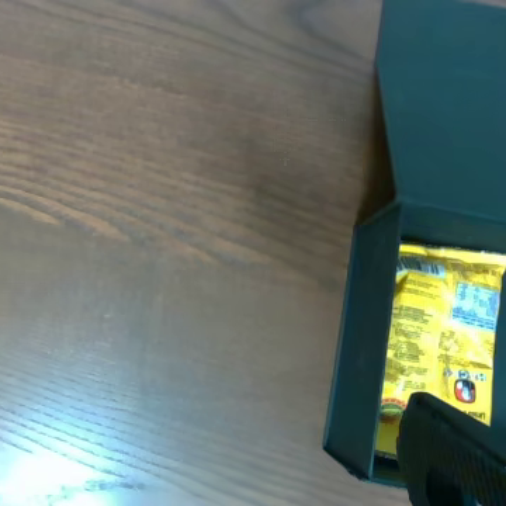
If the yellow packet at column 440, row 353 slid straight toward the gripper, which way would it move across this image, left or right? left
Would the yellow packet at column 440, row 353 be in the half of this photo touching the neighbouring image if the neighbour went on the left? no
